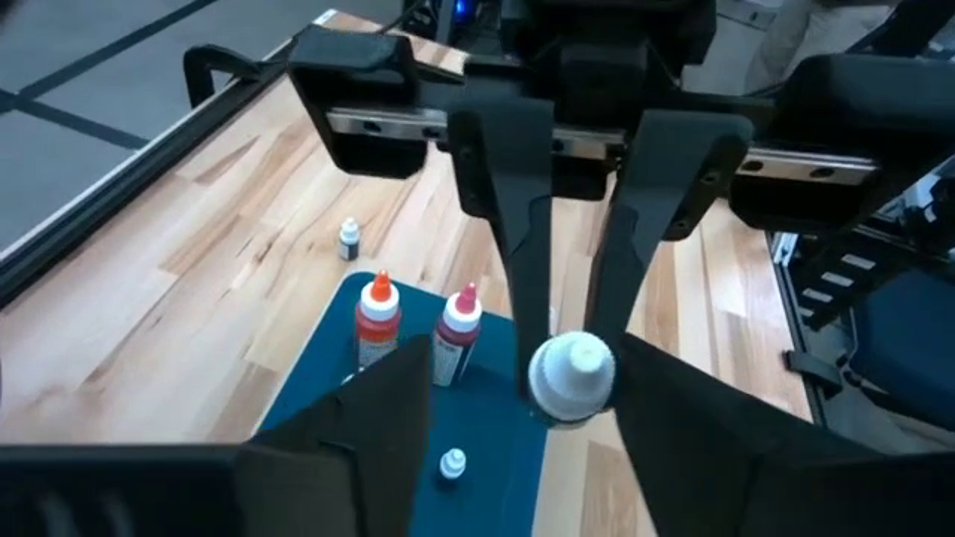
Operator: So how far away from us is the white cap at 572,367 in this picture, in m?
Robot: Approx. 0.096 m
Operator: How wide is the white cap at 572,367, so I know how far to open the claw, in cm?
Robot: Approx. 1.8 cm
